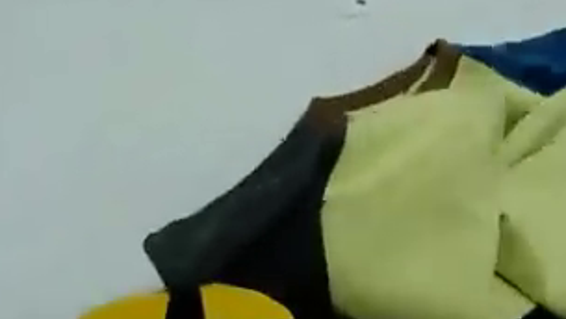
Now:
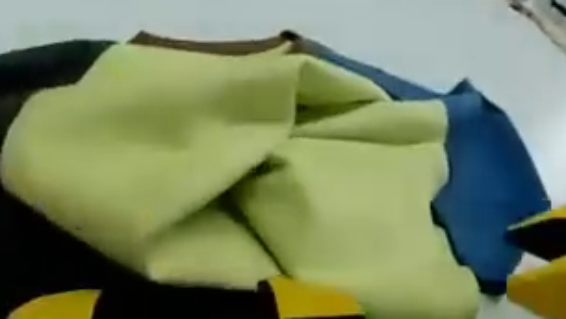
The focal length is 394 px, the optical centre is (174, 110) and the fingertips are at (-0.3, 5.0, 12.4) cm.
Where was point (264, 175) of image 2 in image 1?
[503, 219]
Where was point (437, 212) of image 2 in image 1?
out of view
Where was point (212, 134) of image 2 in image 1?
[465, 197]
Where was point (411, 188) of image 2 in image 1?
out of view
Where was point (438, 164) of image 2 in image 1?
out of view
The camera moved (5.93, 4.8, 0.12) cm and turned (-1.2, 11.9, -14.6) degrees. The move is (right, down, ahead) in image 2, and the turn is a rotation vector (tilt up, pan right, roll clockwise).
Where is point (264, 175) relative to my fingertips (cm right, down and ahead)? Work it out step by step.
In image 1: (503, 219)
Lens distortion: too large to triangulate
Depth by eye ≈ 15.4 cm
Right of the camera = (x - centre x) · depth / focal length = (264 - 174) · 15.4 / 394 = 3.5 cm
Down from the camera = (y - centre y) · depth / focal length = (175 - 110) · 15.4 / 394 = 2.5 cm
Offset = (right, down, depth) - fingertips = (3.5, 2.5, 15.4) - (-0.3, 5.0, 12.4) = (3.8, -2.5, 3.0) cm
If I closed now, would that point be between the fingertips? no
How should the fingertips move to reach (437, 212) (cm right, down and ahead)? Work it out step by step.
In image 1: out of view, so can't triangulate
Depth by eye ≈ 19.5 cm
Right of the camera ≈ 16.0 cm
Down from the camera ≈ 6.2 cm
Offset = (right, down, depth) - fingertips = (16.0, 6.2, 19.5) - (-0.3, 5.0, 12.4) = (16.3, 1.2, 7.1) cm
If I closed now, would that point be between the fingertips? no
